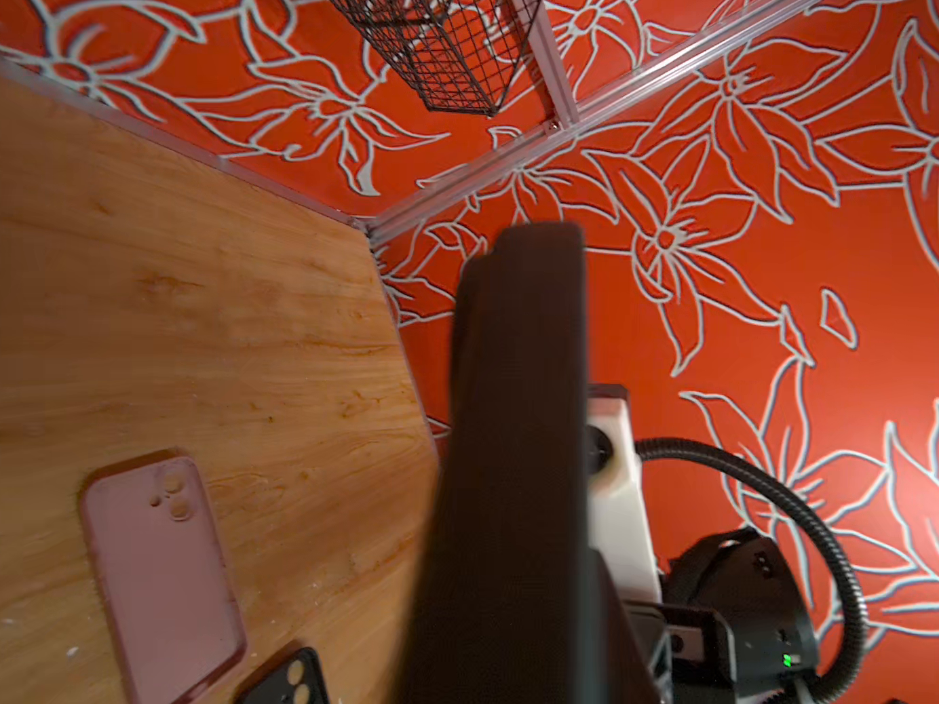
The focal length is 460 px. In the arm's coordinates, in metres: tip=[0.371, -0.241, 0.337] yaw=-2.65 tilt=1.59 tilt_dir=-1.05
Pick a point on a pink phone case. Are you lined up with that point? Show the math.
Pink phone case: pixel (163, 579)
Going straight down, the gripper lands: left of the image
Gap right in the image ~ 0.057 m
Gap up in the image ~ 0.153 m
Image right, in the arm's axes = (cos(yaw), sin(yaw)) = (cos(-2.65), sin(-2.65)) = (-0.882, -0.472)
Image up, in the arm's axes = (-sin(yaw), cos(yaw)) = (0.472, -0.882)
Move = gap right * image right + gap up * image up = 0.057 * (-0.882, -0.472) + 0.153 * (0.472, -0.882) = (0.022, -0.162) m
Target = tip + move = (0.371, -0.241) + (0.022, -0.162) = (0.393, -0.403) m
Length of the move = sqrt(0.022**2 + (-0.162)**2) = 0.163 m
Lined up (within 0.02 m)? 0.163 >= 0.02, so no
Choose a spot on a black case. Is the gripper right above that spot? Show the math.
Black case: pixel (287, 692)
Going straight down, the gripper lands: left of the image
Gap right in the image ~ 0.189 m
Gap up in the image ~ 0.148 m
Image right, in the arm's axes = (cos(yaw), sin(yaw)) = (cos(-2.65), sin(-2.65)) = (-0.882, -0.472)
Image up, in the arm's axes = (-sin(yaw), cos(yaw)) = (0.472, -0.882)
Move = gap right * image right + gap up * image up = 0.189 * (-0.882, -0.472) + 0.148 * (0.472, -0.882) = (-0.097, -0.220) m
Target = tip + move = (0.371, -0.241) + (-0.097, -0.220) = (0.274, -0.461) m
Length of the move = sqrt((-0.097)**2 + (-0.220)**2) = 0.240 m
Lined up (within 0.02 m)? 0.240 >= 0.02, so no
